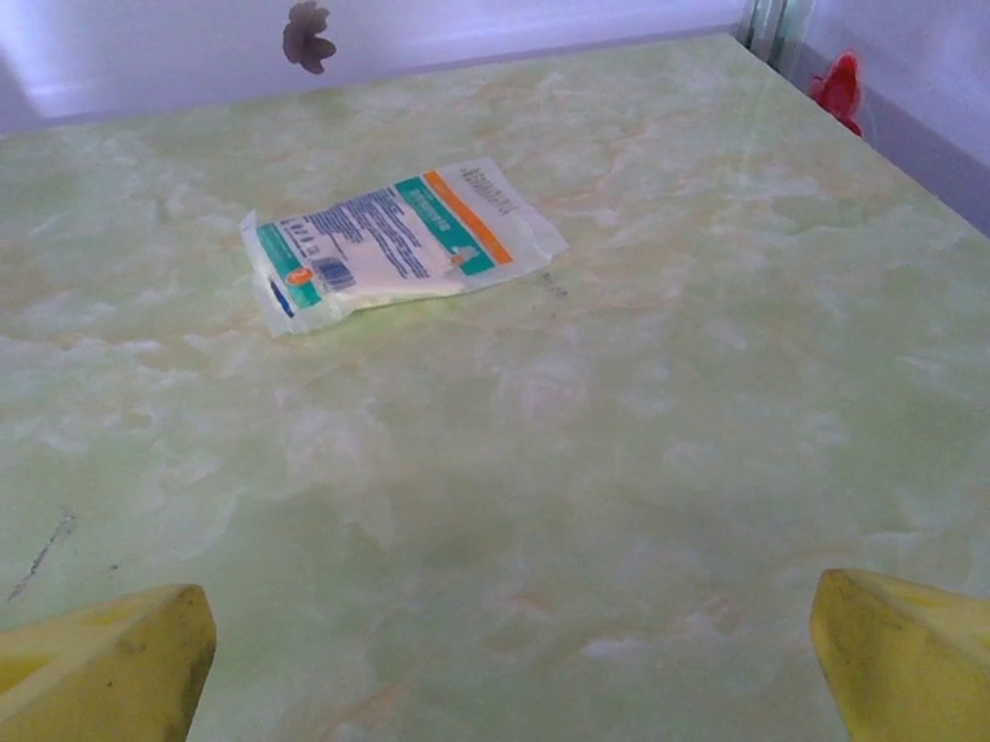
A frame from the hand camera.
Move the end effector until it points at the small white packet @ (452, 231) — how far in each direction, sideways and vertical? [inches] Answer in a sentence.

The planar move that aligns the end effector with the small white packet is 0.9 inches left and 0.7 inches up.

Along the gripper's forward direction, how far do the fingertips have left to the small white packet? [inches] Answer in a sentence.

Along where the gripper points, the separation between its tips and the small white packet is 7.8 inches.

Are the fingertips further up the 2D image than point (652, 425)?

No.

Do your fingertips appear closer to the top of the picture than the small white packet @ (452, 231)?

No.

